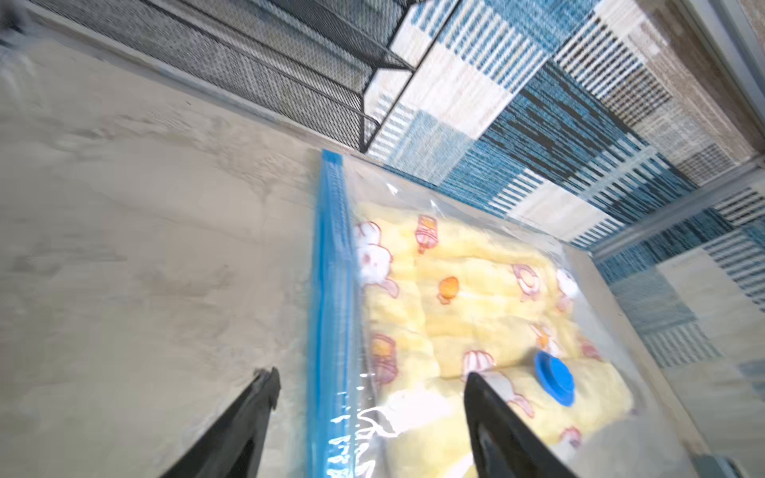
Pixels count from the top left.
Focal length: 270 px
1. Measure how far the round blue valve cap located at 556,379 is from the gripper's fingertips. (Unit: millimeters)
Approximately 276mm.
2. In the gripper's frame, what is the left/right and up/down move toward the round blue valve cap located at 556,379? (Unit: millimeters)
Right by 189mm, down by 162mm.
